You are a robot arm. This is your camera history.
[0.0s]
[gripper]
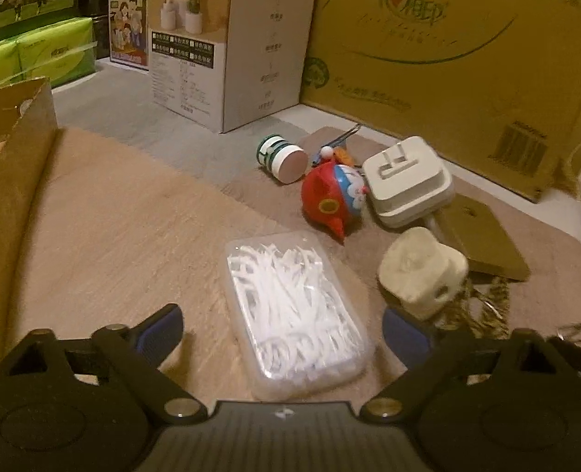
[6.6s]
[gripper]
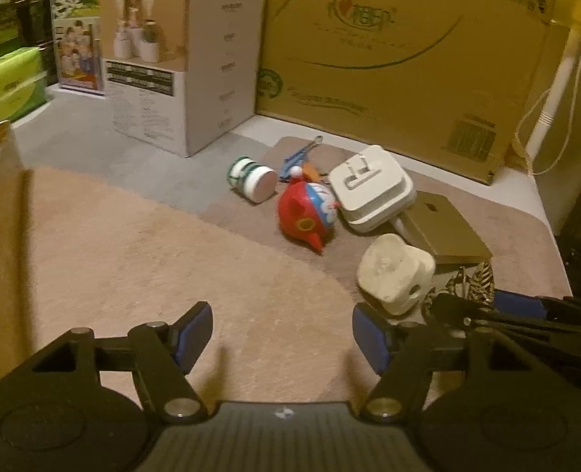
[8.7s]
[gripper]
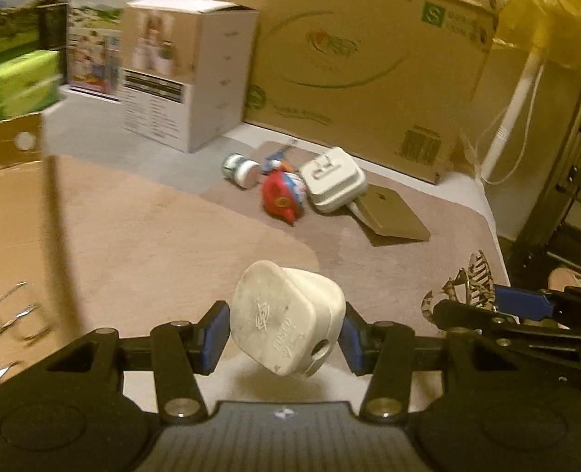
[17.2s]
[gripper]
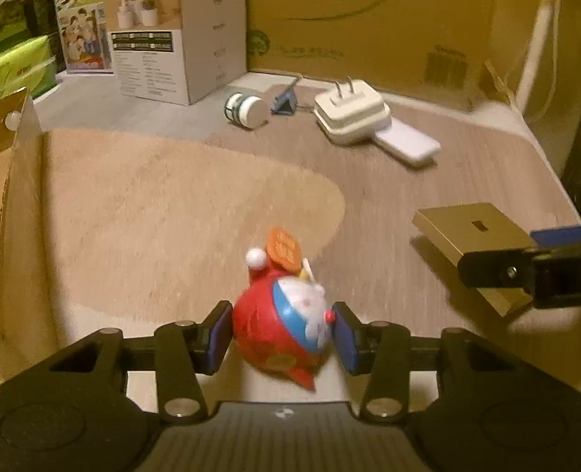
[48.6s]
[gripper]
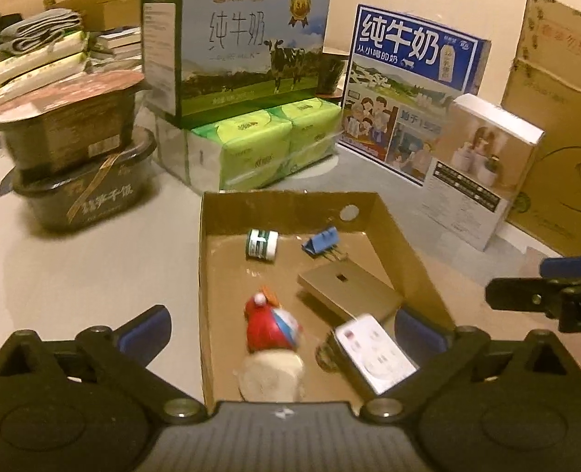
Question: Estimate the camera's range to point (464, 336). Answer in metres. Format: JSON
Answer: {"value_m": 0.087}

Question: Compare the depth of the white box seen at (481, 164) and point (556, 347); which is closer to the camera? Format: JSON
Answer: {"value": "point (556, 347)"}

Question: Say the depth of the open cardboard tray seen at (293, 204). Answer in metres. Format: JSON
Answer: {"value_m": 0.396}

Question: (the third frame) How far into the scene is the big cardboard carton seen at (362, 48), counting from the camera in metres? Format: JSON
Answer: {"value_m": 0.393}

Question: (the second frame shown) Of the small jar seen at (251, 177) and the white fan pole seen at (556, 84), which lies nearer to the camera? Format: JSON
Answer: {"value": "small jar"}

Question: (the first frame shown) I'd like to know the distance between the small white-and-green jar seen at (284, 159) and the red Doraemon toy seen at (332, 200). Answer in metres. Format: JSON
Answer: {"value_m": 0.061}

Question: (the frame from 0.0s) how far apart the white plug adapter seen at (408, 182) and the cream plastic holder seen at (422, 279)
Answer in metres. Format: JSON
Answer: {"value_m": 0.083}

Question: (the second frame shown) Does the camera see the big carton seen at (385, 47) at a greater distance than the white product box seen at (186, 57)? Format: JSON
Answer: {"value": true}

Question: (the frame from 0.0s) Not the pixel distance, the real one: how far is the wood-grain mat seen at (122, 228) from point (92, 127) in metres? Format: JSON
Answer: {"value_m": 0.175}

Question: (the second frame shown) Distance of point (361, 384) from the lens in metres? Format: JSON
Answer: {"value_m": 0.188}

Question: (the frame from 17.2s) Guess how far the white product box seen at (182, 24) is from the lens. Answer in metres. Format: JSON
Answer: {"value_m": 0.294}

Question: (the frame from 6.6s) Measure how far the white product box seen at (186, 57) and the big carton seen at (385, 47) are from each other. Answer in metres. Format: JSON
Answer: {"value_m": 0.206}

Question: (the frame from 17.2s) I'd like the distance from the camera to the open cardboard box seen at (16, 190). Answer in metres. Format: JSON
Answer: {"value_m": 0.166}

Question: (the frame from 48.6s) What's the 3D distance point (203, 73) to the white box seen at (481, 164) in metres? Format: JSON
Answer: {"value_m": 0.379}

